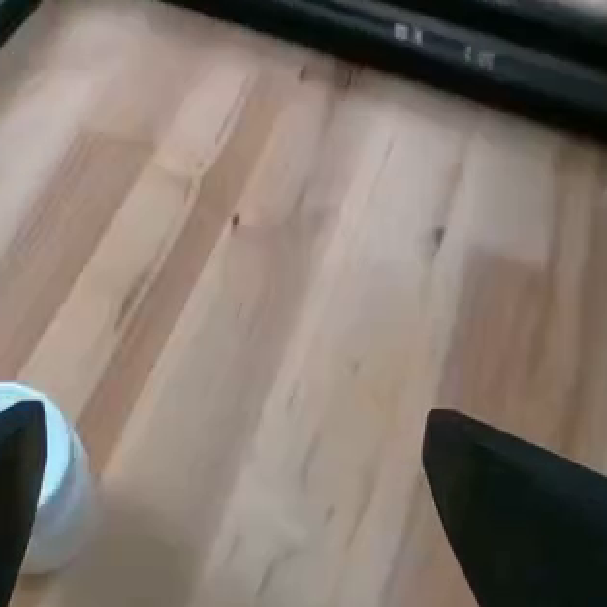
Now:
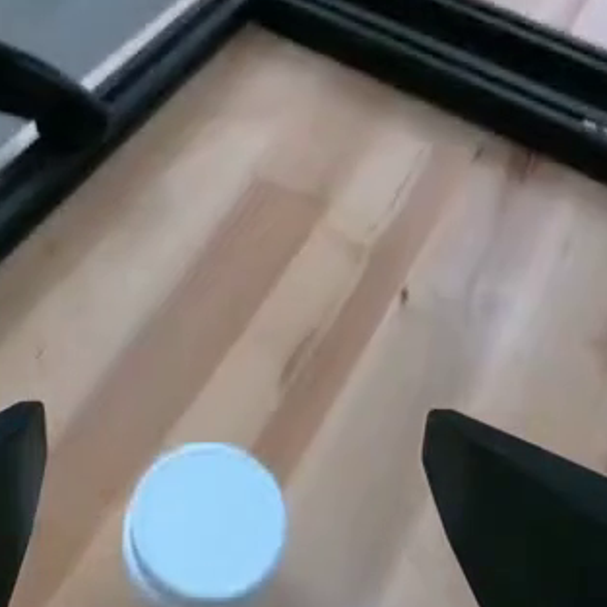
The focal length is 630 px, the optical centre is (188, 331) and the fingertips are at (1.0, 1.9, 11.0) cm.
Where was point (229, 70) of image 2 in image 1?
[51, 22]
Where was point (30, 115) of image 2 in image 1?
out of view
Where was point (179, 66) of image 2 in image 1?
out of view
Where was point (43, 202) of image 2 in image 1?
out of view
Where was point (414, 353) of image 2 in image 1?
[247, 275]
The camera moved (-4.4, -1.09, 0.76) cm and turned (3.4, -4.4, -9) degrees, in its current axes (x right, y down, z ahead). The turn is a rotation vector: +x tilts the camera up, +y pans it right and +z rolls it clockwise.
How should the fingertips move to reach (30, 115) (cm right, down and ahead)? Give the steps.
In image 1: out of view, so can't triangulate
Depth by eye ~ 26.3 cm
Right of the camera = (x - centre x) * depth / focal length = (30 - 188) * 26.3 / 630 = -6.6 cm
Down from the camera = (y - centre y) * depth / focal length = (115 - 331) * 26.3 / 630 = -9.0 cm
From the fingertips = (right, down, depth) - fingertips = (-6.6, -9.0, 26.3) - (1.0, 1.9, 11.0) = (-7.6, -10.9, 15.3) cm
Between the fingers? no
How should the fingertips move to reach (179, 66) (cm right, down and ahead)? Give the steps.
In image 1: out of view, so can't triangulate
Depth by eye ~ 31.4 cm
Right of the camera = (x - centre x) * depth / focal length = (179 - 188) * 31.4 / 630 = -0.4 cm
Down from the camera = (y - centre y) * depth / focal length = (66 - 331) * 31.4 / 630 = -13.2 cm
From the fingertips = (right, down, depth) - fingertips = (-0.4, -13.2, 31.4) - (1.0, 1.9, 11.0) = (-1.4, -15.1, 20.4) cm
Between the fingers? no
